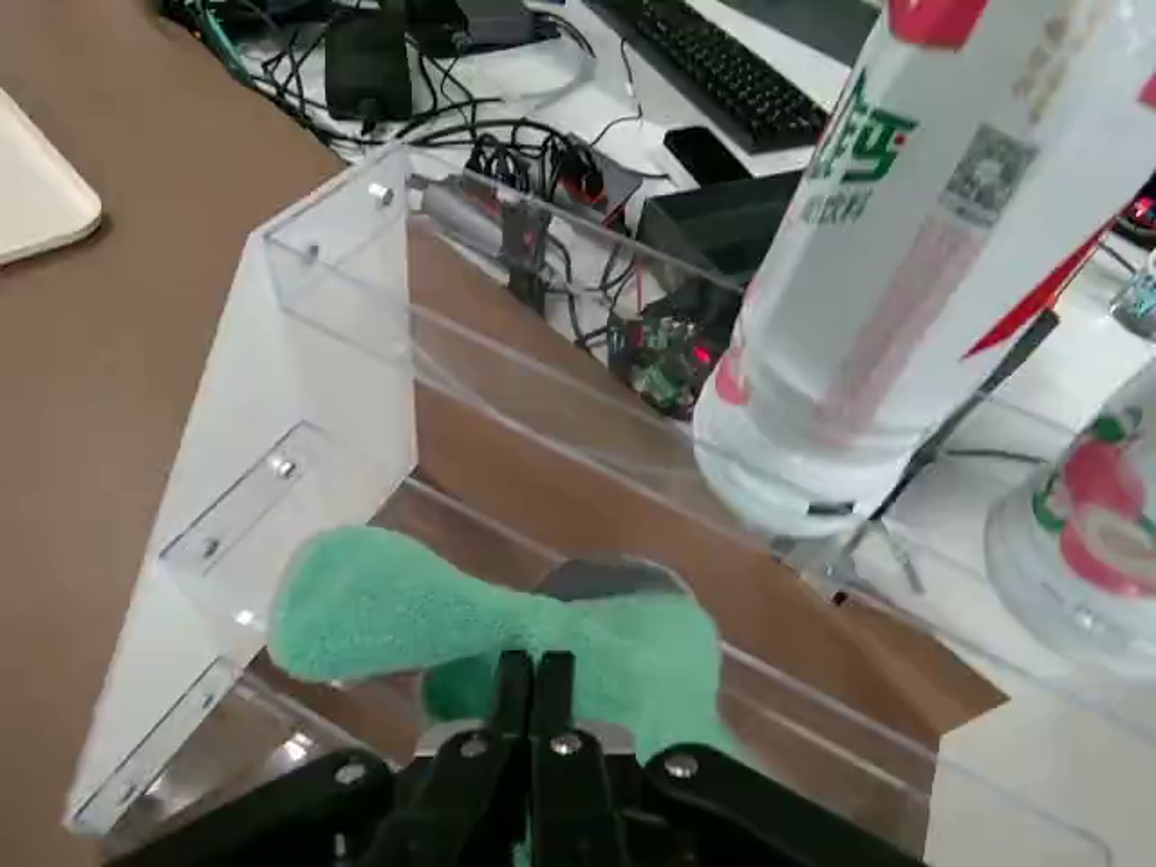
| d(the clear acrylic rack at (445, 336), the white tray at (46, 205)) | 19.5 in |
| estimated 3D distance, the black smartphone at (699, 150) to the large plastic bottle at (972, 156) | 24.2 in |
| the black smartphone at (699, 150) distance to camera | 27.2 in |
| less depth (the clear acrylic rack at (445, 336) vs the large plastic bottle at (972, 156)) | The large plastic bottle |
